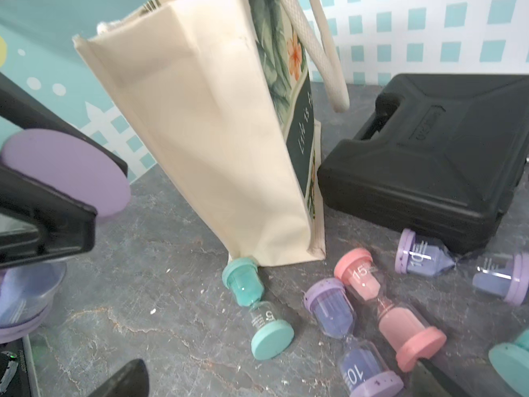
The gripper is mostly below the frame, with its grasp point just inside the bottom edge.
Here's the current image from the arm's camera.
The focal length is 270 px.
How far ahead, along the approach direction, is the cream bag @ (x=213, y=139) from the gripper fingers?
Approximately 186 mm.

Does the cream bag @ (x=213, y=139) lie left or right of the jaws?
Left.

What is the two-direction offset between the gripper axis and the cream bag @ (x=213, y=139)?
Left: 62 mm / up: 45 mm.

